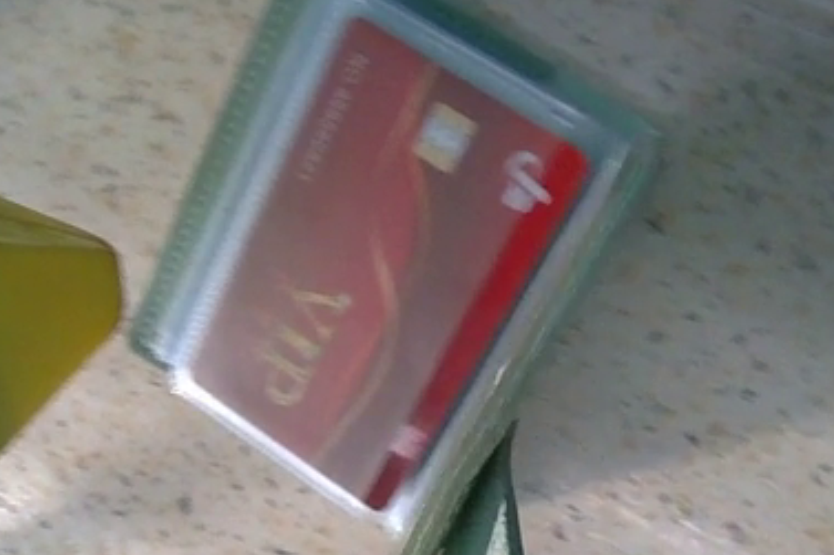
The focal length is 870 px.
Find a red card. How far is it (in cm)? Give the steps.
Location: (377, 253)
Opposite edges: (266, 203), (496, 334)
Span in the image = sqrt((496 - 266)**2 + (334 - 203)**2) = 265 px
Real span ~ 5.7 cm
Depth = focal length * real span / span in the image = 870 * 5.7 / 265 = 18.7 cm
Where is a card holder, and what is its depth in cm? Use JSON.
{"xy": [224, 195], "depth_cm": 19.0}
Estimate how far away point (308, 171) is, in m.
0.177
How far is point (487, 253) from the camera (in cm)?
16.9
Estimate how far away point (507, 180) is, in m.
0.165
